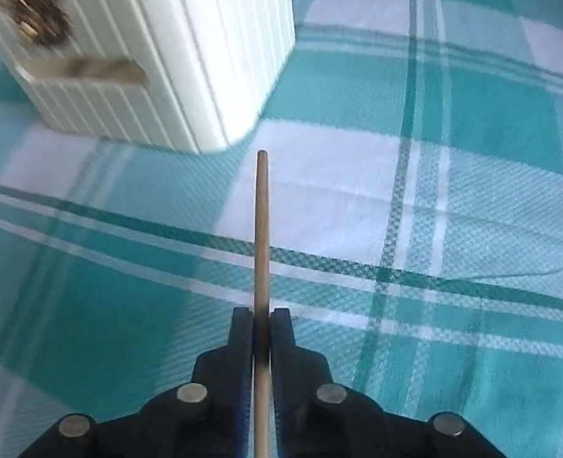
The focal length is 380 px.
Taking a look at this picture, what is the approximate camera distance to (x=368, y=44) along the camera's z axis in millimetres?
228

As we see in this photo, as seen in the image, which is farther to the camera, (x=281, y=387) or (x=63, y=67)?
(x=63, y=67)

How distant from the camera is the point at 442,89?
0.667 feet

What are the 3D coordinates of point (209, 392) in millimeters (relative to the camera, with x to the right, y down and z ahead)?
(-15, 34, 74)

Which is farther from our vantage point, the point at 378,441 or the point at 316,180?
the point at 316,180

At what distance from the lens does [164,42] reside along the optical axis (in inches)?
5.13

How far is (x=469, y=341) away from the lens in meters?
0.139

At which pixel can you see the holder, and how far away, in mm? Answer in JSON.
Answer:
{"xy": [173, 26], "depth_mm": 125}

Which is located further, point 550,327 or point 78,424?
point 550,327

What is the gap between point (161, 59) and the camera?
0.454ft

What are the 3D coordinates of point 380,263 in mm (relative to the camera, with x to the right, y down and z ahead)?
(42, 15, 159)

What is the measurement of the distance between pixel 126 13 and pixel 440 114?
16.7cm

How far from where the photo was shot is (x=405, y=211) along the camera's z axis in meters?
0.169

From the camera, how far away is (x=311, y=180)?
182mm

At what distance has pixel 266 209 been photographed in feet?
0.481

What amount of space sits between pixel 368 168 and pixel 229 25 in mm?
94

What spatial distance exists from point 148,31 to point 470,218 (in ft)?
0.529

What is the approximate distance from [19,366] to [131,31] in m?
0.164
